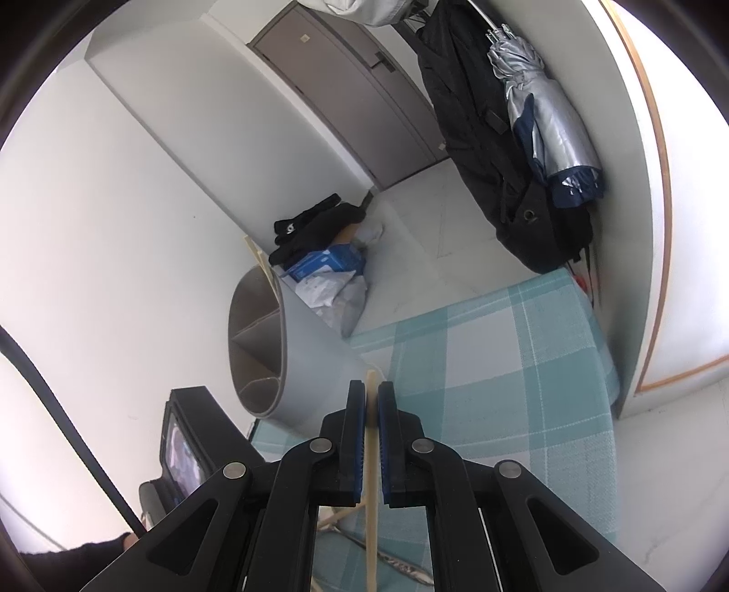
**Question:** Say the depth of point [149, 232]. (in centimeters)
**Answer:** approx. 86.5 cm

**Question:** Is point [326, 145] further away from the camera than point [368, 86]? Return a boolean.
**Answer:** true

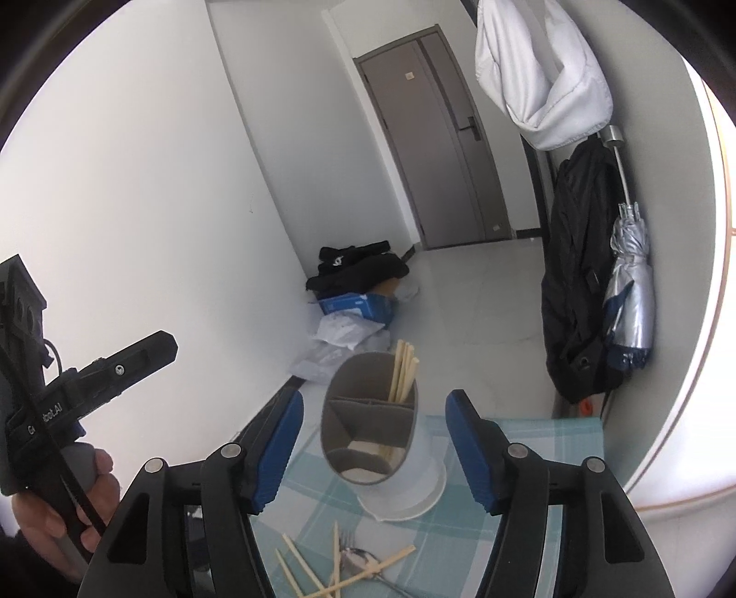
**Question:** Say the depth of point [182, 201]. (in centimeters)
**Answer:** approx. 85.3 cm

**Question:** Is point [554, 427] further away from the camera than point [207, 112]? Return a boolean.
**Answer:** false

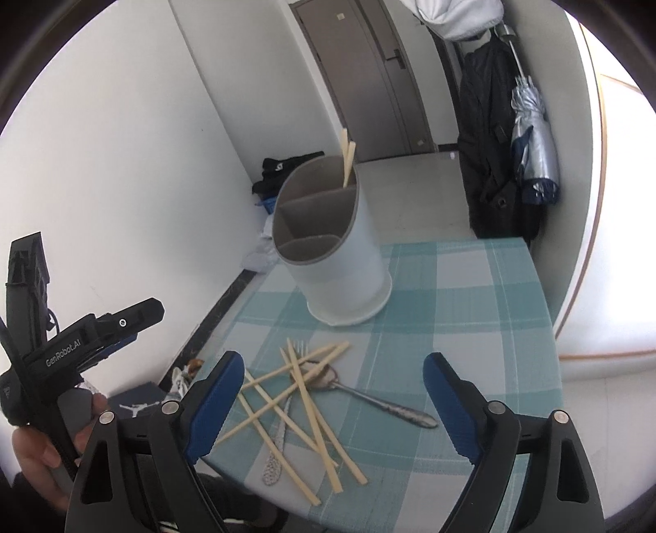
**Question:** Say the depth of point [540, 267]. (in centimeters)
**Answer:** approx. 42.7 cm

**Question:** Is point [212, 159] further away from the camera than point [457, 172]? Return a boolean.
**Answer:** false

